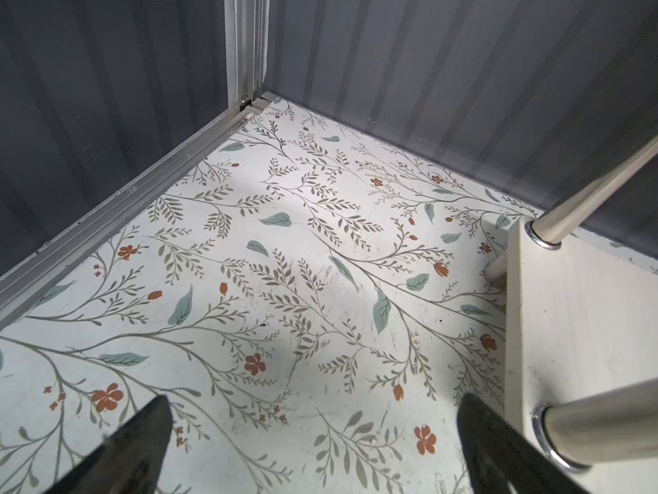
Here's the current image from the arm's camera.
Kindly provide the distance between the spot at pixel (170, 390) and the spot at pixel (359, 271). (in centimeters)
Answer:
Somewhere around 17.5 centimeters.
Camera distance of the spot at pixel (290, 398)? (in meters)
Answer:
Roughly 0.197 meters from the viewpoint.
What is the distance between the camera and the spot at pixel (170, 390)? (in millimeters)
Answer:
I'd estimate 182 millimeters.
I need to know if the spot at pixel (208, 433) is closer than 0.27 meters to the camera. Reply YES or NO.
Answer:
YES
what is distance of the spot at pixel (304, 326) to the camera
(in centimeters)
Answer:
Approximately 23.0 centimeters.
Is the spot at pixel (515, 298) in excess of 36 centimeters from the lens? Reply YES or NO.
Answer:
NO
